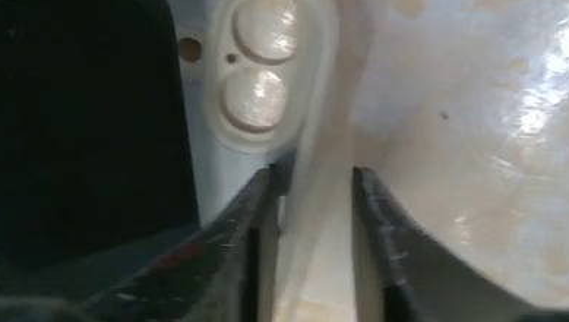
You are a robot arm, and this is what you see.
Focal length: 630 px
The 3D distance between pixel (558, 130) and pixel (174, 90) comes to 9 cm.
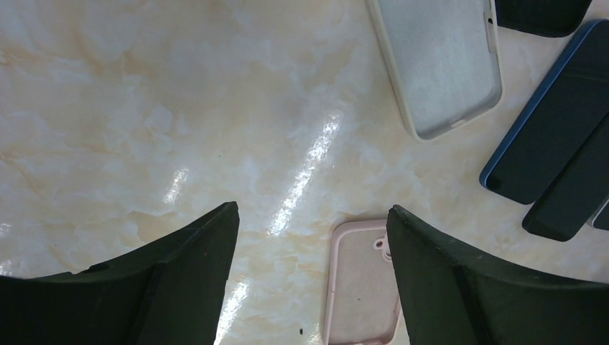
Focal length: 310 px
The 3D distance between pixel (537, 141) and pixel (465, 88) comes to 9 cm.
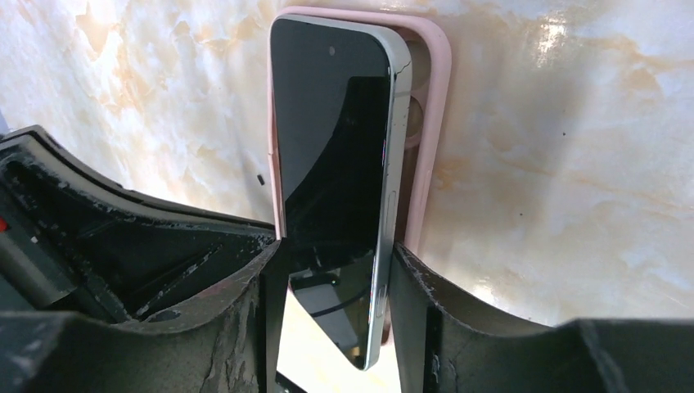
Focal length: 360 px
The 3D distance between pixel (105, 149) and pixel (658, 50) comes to 37 cm.
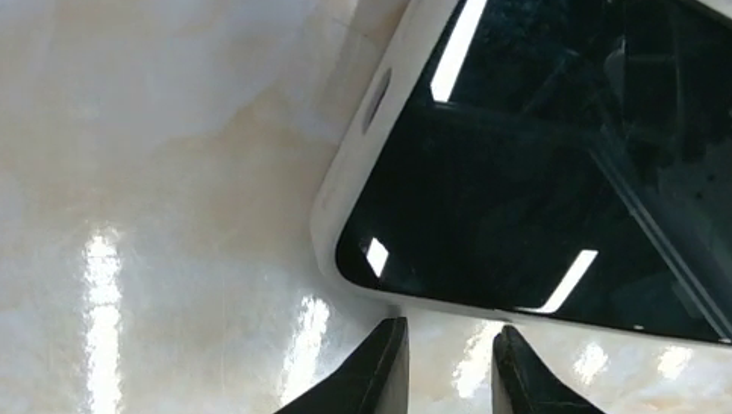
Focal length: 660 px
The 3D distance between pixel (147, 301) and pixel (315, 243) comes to 3 cm.
